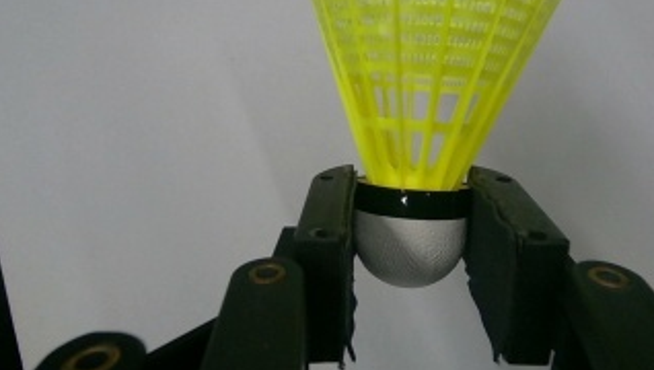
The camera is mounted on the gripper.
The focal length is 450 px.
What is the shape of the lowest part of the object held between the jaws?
It is rounded, like a hemisphere.
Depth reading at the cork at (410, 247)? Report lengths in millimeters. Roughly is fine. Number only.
88
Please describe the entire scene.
A dark, jointed gripper holds a bright yellow shuttlecock by its base, with the skirt pointing upward and extending beyond the top of the frame. The base is white and rounded, with a black band above it. The background is a plain, pale grey surface.
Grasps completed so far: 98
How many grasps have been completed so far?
98 grasps
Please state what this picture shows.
The picture shows a yellow shuttlecock with a white base being held between the dark jaws of a gripper.
